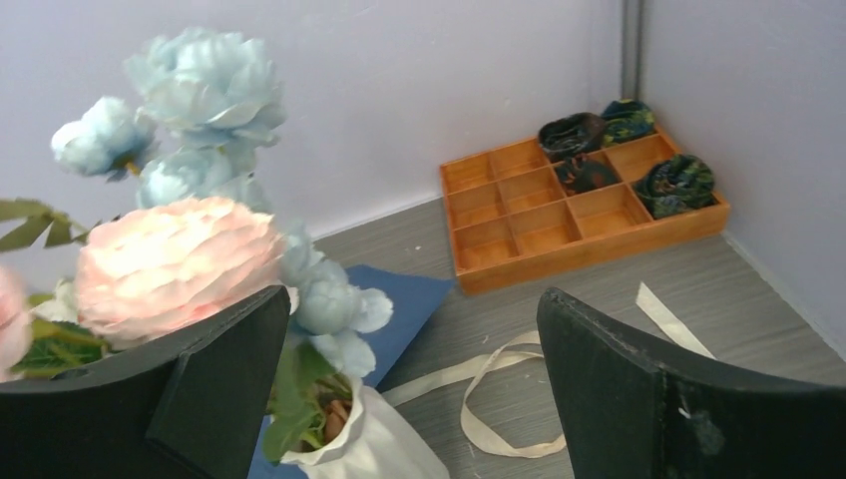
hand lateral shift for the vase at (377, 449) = left by 2.4cm
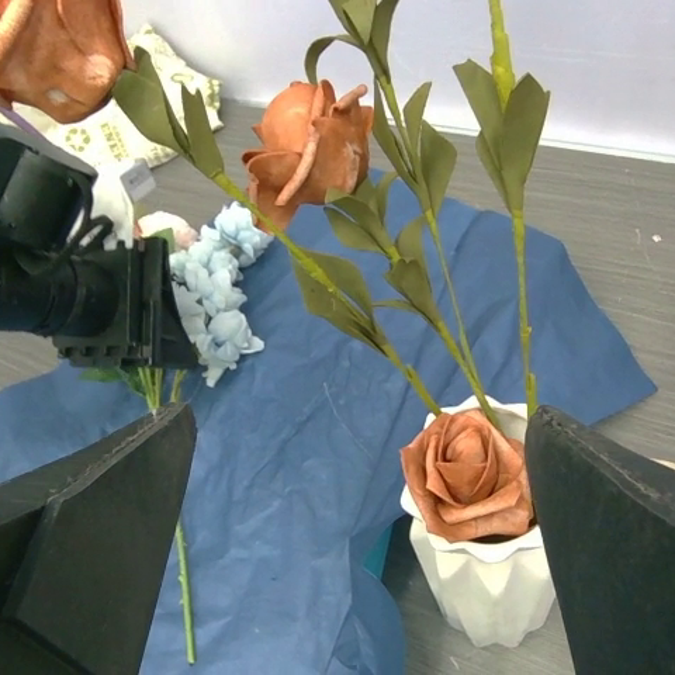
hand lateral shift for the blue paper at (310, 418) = left by 4.7cm
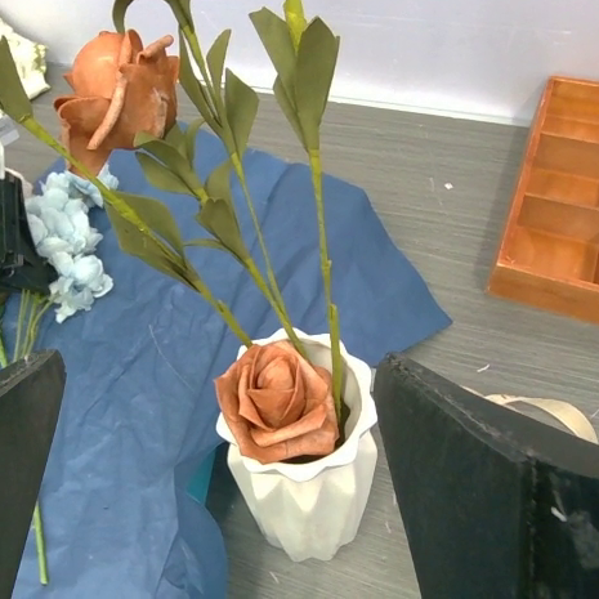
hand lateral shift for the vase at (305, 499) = right by 4.0cm
